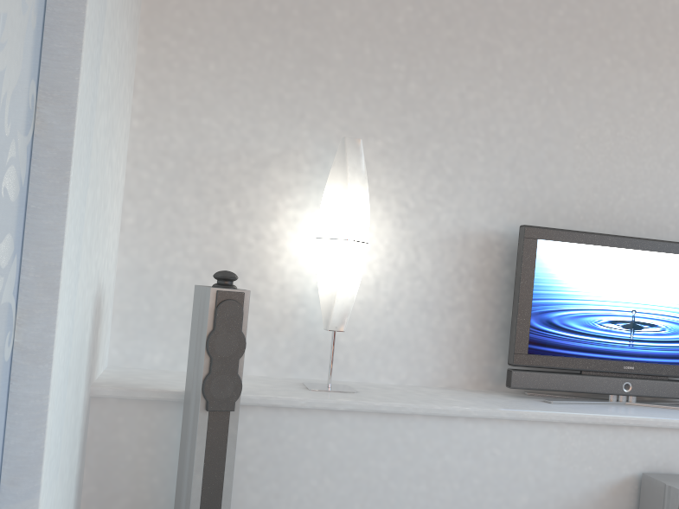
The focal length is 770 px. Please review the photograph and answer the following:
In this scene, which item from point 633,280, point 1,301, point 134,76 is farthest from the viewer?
point 633,280

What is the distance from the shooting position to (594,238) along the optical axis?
13.5ft

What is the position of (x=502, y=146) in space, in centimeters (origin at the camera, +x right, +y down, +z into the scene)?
(91, -60, 429)

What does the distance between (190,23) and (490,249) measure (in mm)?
1998

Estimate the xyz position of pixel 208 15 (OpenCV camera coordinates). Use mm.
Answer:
(-676, -1232, 3994)

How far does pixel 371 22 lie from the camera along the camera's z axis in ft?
13.6

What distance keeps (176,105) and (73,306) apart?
1690 millimetres

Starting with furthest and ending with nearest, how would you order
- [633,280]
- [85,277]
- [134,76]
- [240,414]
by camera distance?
[633,280] → [134,76] → [240,414] → [85,277]

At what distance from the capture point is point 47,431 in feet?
6.98

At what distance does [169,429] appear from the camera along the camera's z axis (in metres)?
3.33

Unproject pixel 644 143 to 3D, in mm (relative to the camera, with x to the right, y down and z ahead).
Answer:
(1783, -646, 4458)

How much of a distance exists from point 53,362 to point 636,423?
2.79m

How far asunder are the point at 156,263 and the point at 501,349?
76.1 inches

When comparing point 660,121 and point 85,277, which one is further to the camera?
point 660,121

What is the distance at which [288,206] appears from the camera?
4053mm

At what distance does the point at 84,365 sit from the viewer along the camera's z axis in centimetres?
296

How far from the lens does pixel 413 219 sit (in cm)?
418

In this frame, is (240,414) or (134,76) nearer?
(240,414)

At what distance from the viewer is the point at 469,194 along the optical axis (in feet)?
13.9

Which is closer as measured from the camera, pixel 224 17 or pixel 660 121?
pixel 224 17

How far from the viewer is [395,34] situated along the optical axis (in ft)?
13.7

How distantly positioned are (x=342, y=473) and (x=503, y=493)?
0.80 metres

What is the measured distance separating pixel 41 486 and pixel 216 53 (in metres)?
2.53
